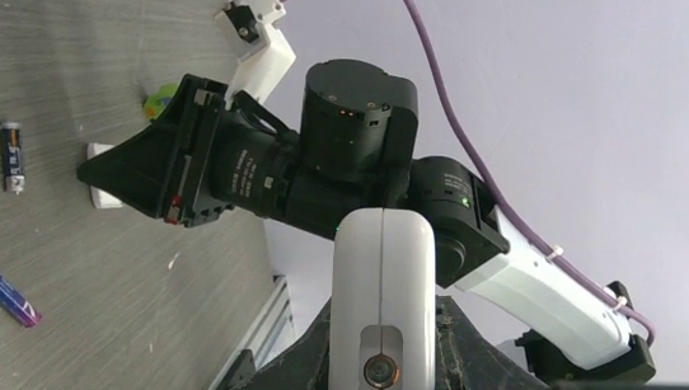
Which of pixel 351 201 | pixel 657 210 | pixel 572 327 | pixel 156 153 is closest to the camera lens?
pixel 351 201

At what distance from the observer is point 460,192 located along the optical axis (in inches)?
14.86

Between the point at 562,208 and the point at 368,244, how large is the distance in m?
0.79

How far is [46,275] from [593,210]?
711 mm

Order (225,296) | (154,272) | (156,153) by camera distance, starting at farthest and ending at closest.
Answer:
1. (225,296)
2. (154,272)
3. (156,153)

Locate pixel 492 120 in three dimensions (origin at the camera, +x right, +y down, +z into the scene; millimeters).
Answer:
(217, -109, 789)

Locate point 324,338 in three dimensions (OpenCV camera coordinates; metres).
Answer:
(-0.003, 0.027, 0.103)

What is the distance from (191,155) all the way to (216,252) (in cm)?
29.8

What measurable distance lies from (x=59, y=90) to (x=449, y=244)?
292 millimetres

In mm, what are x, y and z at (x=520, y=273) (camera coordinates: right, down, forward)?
(130, 58, 391)

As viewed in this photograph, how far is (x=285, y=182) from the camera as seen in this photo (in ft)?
1.21

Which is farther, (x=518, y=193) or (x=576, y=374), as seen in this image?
(x=518, y=193)

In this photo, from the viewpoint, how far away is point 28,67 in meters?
0.38

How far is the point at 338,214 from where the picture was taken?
36.2 cm

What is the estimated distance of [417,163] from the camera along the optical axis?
39.8 cm

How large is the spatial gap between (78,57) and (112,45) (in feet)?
0.17

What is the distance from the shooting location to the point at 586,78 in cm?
75.7

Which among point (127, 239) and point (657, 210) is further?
point (657, 210)

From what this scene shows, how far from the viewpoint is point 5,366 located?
0.34m

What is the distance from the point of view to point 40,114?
390 millimetres

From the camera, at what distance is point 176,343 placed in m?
0.54

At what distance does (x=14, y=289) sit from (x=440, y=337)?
32.0 centimetres
